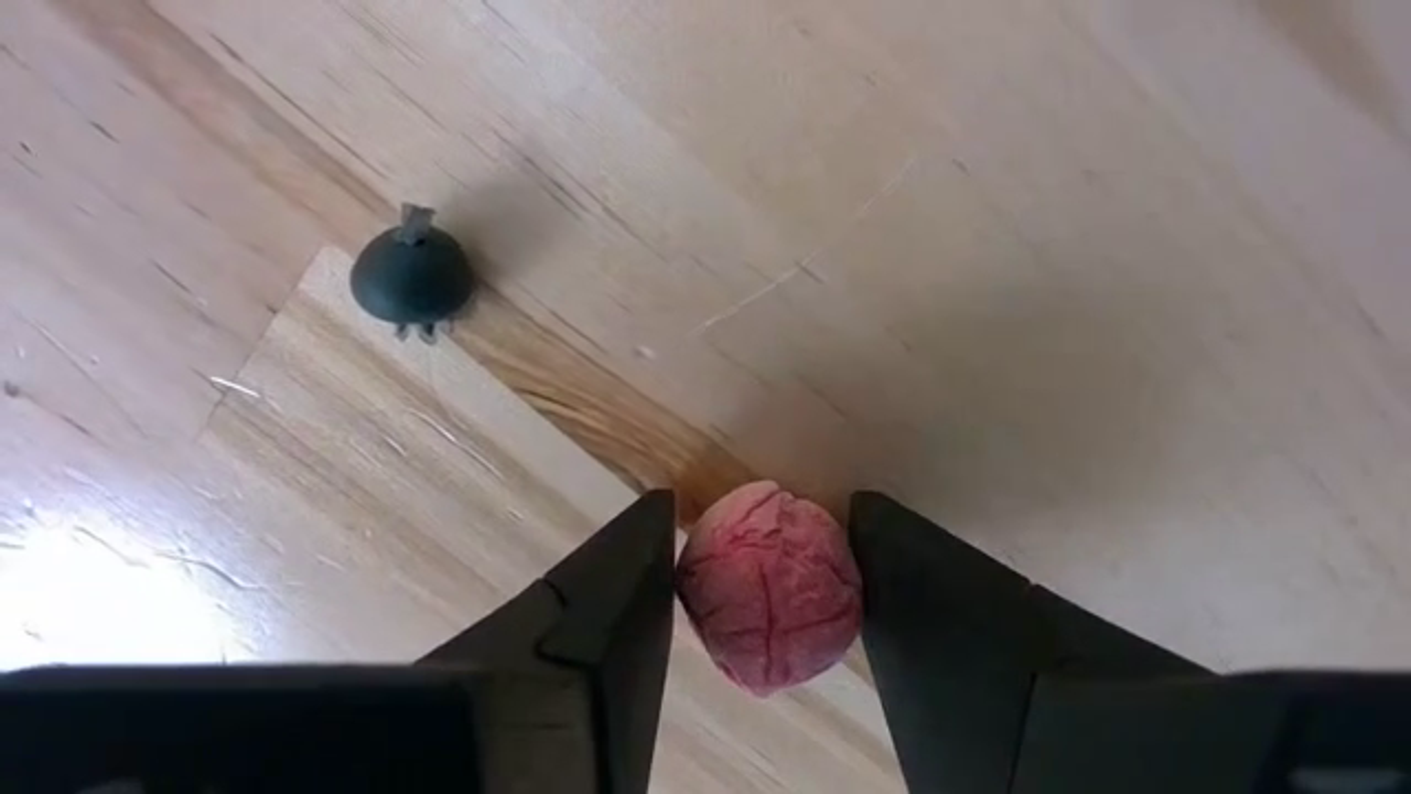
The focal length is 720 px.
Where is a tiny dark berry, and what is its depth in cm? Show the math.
Location: (413, 272)
Endpoints: (374, 238), (458, 317)
Size in the image = sqrt((458 - 374)^2 + (317 - 238)^2) = 115 px
Actual size ≈ 1.5 cm
Distance from the camera = focal length * actual size / size in the image = 720 * 1.5 / 115 = 9.4 cm
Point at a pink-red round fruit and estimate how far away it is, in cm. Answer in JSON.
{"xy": [770, 594], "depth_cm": 9.2}
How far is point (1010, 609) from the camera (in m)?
0.07
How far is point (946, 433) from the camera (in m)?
0.10
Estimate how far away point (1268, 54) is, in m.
0.09
